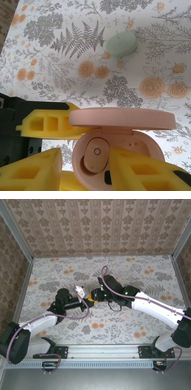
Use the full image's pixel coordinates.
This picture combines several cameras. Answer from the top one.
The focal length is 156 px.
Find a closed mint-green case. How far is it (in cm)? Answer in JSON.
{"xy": [121, 43], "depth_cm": 29.6}
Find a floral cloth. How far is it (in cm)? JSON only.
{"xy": [74, 47], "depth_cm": 38.4}
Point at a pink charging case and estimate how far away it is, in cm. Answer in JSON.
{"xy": [142, 145], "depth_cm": 10.1}
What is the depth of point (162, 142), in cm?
25.6
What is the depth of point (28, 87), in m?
0.437
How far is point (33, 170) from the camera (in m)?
0.072
